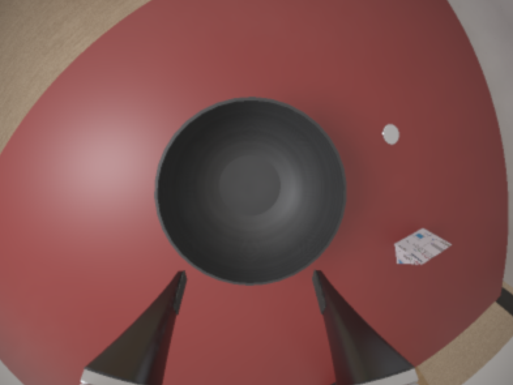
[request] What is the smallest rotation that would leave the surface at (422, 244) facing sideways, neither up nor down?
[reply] 0 degrees
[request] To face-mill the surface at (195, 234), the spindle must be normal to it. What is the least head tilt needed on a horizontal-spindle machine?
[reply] 28 degrees
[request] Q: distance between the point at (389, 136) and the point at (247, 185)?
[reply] 18 centimetres
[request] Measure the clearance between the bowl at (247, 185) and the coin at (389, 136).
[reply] 10 centimetres
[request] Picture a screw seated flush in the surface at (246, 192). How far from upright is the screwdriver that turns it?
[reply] 0 degrees
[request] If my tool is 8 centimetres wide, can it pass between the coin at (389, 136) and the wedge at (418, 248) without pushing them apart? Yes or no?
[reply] yes
